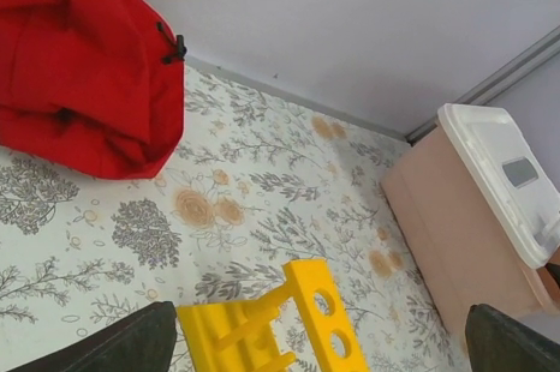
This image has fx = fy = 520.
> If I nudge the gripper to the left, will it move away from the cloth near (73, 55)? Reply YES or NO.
NO
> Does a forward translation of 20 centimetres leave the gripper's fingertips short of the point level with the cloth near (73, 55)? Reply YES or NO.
YES
